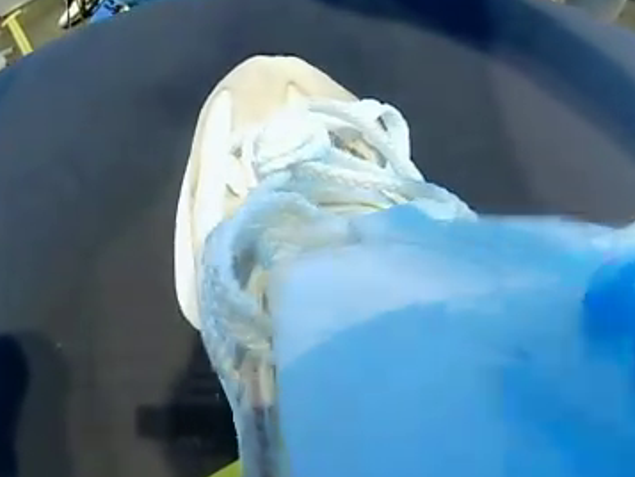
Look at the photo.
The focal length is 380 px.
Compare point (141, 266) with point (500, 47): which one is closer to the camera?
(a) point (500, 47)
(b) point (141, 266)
(b) point (141, 266)

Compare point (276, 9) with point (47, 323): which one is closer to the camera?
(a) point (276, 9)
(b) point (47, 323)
(b) point (47, 323)

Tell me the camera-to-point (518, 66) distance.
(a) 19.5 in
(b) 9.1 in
(b) 9.1 in

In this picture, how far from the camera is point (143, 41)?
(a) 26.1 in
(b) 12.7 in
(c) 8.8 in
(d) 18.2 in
(c) 8.8 in

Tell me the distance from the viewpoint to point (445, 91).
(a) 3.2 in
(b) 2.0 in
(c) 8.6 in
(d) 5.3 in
(c) 8.6 in

